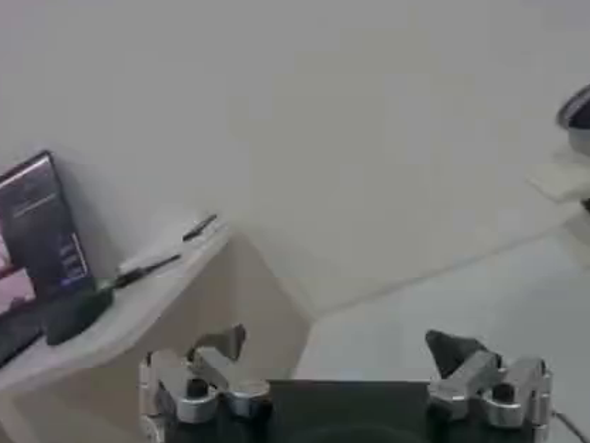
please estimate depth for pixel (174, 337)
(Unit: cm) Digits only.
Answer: 87.4
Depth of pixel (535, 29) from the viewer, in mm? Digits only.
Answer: 599
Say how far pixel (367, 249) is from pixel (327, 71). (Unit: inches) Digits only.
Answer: 11.1
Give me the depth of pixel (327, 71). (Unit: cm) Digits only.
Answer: 67.7
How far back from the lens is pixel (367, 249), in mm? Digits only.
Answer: 748
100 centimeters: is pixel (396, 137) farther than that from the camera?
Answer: no
